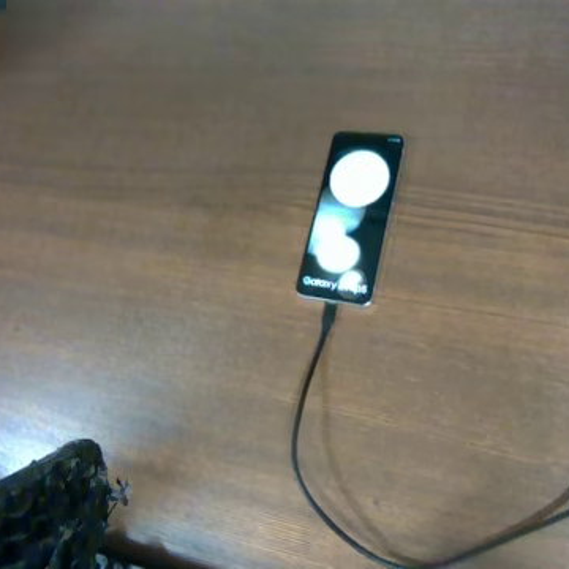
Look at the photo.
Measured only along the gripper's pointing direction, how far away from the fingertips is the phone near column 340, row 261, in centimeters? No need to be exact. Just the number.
36

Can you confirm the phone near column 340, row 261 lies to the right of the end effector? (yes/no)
No

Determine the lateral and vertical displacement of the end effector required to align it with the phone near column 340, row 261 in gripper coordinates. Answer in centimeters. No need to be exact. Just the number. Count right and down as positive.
-2, 10

